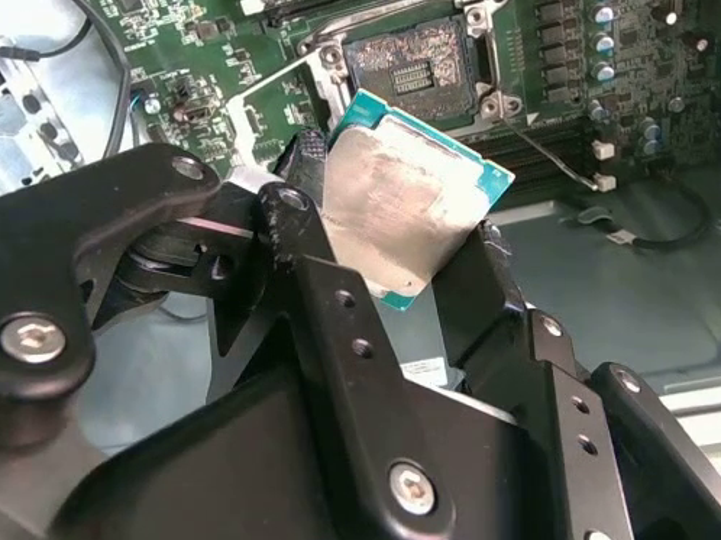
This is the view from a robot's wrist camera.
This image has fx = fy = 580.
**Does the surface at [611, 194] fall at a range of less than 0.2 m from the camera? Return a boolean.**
false

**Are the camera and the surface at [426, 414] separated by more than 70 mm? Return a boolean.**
true

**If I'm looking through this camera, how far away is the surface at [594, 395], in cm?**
10.1 cm

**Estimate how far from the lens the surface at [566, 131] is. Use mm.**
301 mm

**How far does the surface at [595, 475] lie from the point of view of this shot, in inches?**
3.2 in

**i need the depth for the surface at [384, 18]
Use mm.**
265 mm

